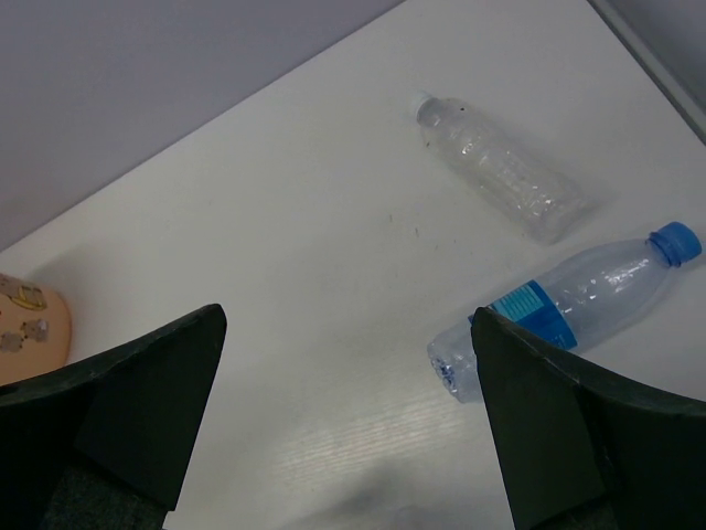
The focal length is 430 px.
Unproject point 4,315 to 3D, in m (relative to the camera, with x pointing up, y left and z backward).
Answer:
(-0.069, 0.460, -0.550)

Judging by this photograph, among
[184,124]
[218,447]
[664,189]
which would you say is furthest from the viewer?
[184,124]

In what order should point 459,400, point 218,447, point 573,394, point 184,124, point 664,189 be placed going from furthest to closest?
1. point 184,124
2. point 218,447
3. point 664,189
4. point 459,400
5. point 573,394

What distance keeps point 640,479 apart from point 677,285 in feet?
1.203

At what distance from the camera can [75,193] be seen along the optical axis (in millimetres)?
718

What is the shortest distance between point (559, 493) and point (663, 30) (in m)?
0.513

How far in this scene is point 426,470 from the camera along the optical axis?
0.387m

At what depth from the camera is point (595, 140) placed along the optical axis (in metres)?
0.415

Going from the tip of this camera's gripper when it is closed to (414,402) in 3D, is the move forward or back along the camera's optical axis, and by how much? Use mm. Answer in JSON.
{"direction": "forward", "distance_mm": 260}

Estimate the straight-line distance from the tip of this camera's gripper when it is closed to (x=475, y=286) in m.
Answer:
0.294

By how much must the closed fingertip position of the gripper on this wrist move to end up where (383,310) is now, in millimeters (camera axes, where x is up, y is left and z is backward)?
(-32, -27, -300)

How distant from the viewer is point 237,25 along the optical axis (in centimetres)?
54.5

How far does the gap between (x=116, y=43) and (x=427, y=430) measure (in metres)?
0.570

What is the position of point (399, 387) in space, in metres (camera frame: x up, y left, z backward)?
(-0.121, -0.036, -0.419)

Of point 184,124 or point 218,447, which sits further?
point 184,124

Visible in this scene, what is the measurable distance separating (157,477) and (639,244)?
367 millimetres

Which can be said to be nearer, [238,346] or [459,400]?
[459,400]

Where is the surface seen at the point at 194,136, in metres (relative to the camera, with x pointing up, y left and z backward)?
(0.191, 0.256, -0.656)

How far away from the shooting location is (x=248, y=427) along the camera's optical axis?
0.470m

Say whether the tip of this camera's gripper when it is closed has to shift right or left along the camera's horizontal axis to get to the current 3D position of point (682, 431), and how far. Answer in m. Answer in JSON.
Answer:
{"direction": "right", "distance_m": 0.044}

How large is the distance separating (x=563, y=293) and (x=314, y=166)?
1.095 ft

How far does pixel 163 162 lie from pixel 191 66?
16.1 centimetres

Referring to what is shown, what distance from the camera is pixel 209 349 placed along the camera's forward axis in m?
0.138

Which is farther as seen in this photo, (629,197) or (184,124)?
(184,124)

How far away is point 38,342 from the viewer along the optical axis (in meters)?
0.580

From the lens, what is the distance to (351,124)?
0.540 m

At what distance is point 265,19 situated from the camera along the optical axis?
0.546 m
